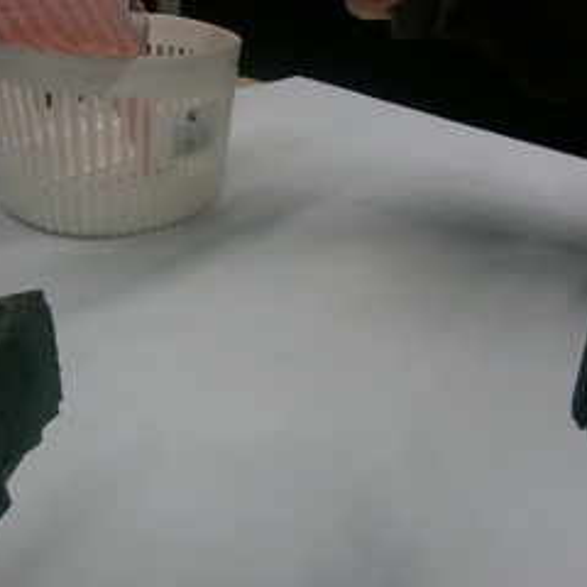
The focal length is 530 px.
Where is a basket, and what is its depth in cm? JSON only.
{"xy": [101, 135], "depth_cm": 27.1}
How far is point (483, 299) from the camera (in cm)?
30.4
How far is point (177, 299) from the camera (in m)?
0.27
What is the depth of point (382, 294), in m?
0.30
